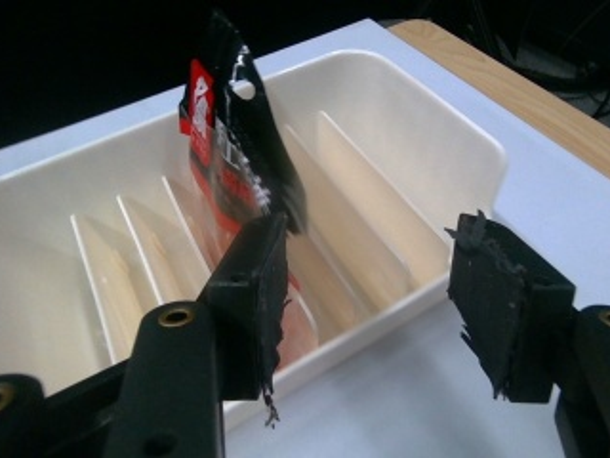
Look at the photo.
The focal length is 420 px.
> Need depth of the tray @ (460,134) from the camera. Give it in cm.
20.7 centimetres
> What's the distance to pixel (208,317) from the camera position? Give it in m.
0.072 metres
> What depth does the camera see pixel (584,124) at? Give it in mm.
352 millimetres
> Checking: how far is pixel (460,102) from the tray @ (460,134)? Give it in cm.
16.9 centimetres
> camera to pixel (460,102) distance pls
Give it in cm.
35.4 centimetres
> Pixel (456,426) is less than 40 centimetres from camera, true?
yes
